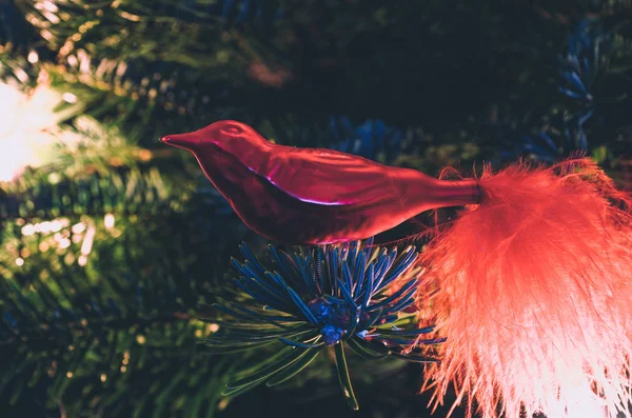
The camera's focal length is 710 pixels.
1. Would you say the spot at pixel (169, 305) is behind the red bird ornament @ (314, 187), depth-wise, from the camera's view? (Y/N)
Y.
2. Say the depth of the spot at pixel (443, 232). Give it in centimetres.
22.2 centimetres.
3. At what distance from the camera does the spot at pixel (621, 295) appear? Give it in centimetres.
20.4 centimetres, roughly.
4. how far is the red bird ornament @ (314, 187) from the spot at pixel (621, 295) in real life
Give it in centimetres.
I'd say 9.4 centimetres.
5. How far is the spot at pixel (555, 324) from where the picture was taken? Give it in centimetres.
The spot at pixel (555, 324) sits about 19.9 centimetres away.
